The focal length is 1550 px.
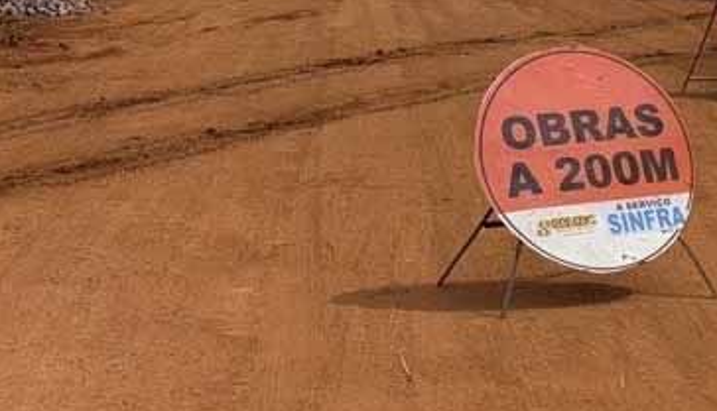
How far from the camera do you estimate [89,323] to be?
7.84 metres

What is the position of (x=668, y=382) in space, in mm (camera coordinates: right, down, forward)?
(1330, 760, 6606)

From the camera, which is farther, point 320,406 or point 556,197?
point 556,197

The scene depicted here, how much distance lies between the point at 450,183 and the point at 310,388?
455 centimetres

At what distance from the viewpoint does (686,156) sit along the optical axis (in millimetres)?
8045

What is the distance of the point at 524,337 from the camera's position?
24.1ft

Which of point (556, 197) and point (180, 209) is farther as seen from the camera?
point (180, 209)

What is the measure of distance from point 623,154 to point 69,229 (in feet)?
12.9

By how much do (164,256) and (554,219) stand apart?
2.62m

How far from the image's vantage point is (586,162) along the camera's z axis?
7.85 m

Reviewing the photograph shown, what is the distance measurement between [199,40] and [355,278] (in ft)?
47.5

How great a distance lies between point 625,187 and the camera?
311 inches

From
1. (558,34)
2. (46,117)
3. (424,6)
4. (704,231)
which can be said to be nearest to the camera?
(704,231)

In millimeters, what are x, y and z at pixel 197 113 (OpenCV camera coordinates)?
(-1575, -912, 15303)

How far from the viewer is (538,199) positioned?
7715mm

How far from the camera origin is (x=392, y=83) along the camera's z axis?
16.6m

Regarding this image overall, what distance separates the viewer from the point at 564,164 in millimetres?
7806

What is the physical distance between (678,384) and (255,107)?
942 cm

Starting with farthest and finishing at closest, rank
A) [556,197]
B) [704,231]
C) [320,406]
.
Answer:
1. [704,231]
2. [556,197]
3. [320,406]

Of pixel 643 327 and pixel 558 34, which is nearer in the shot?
pixel 643 327

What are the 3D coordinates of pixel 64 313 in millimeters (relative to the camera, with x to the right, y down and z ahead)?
(-1508, 554, 8039)

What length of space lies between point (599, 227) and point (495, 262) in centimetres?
114

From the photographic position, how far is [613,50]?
19461 mm
